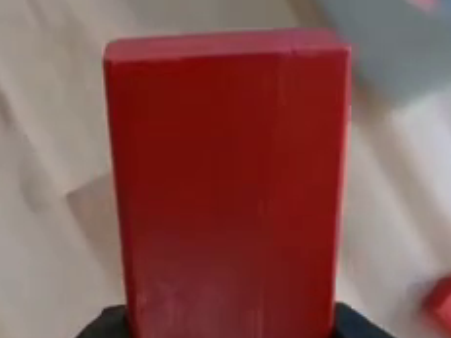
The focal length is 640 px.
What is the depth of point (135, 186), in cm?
8.2
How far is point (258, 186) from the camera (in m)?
0.08
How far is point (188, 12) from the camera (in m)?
0.29
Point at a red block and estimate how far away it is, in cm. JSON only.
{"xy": [229, 102], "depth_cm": 7.7}
